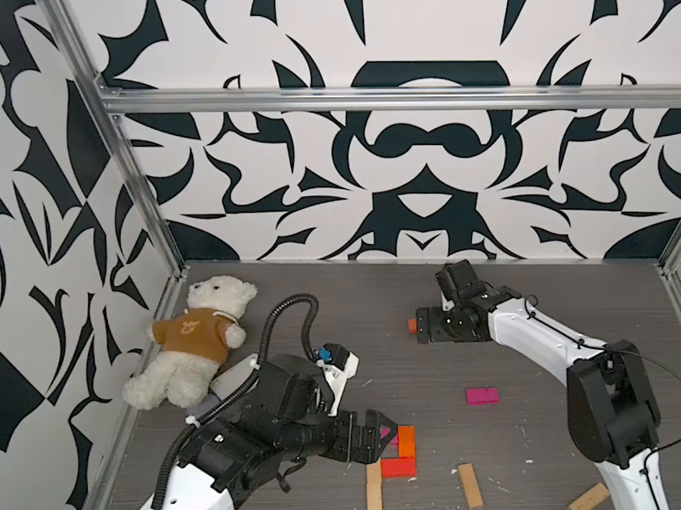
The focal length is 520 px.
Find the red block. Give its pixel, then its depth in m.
(403, 467), 0.913 m
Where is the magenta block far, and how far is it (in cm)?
(474, 395), 100.0 cm
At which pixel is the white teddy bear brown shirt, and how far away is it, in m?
(194, 343), 0.996 m
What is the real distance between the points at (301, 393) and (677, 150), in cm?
91.9
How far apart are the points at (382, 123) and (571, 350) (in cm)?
60.9
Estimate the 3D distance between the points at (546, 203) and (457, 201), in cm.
20.0
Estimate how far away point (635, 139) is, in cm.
103.5
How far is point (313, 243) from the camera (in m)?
1.231
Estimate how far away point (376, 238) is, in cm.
122.6
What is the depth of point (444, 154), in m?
1.061
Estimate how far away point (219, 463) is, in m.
0.518
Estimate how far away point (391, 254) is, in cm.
125.7
